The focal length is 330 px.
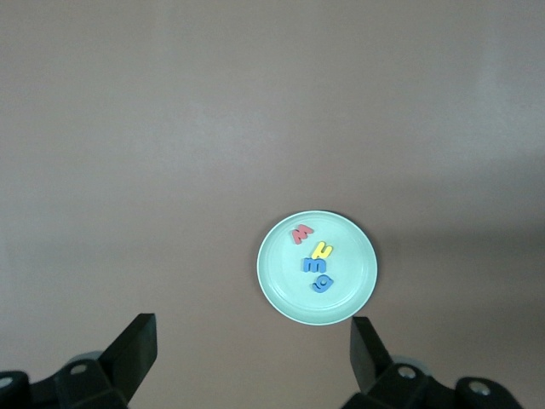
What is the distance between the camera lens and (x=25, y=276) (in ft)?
2.162

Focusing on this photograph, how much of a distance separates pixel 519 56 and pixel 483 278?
13.70 inches

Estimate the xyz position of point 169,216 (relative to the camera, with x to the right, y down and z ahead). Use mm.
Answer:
(-193, 16, 601)

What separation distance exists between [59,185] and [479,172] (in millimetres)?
742

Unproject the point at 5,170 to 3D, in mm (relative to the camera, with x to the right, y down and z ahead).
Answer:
(-520, -72, 630)

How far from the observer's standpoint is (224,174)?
0.576 metres

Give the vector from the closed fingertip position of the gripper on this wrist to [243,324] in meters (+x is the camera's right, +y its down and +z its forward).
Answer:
(-0.048, 0.153, 0.448)

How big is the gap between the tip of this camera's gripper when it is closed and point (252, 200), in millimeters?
420

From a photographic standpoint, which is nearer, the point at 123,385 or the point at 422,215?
the point at 123,385

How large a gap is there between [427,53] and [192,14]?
1.259 ft

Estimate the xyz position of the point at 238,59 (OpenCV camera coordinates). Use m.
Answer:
(-0.062, -0.247, 0.545)

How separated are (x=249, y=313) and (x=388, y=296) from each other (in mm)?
251

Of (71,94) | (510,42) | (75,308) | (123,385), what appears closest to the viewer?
(123,385)

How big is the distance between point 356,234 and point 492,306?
10.23 inches

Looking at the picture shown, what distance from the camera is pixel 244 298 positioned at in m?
0.605

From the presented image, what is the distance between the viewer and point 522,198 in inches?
20.41

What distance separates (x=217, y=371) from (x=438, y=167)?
544 millimetres

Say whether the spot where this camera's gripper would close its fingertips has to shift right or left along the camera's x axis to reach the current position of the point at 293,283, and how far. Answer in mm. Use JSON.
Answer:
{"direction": "right", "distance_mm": 42}

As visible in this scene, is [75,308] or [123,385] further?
[75,308]

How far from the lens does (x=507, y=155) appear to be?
512 millimetres

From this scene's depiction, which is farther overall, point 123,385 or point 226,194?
point 226,194

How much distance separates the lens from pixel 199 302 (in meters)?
0.618

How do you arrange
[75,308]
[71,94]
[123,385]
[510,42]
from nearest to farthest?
[123,385]
[510,42]
[71,94]
[75,308]

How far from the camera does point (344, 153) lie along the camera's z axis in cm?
54.5

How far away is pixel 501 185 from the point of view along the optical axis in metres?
0.519

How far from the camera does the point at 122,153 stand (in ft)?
1.953

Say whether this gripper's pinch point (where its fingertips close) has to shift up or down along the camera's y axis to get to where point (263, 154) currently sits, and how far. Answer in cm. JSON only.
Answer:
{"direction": "up", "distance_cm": 15.3}
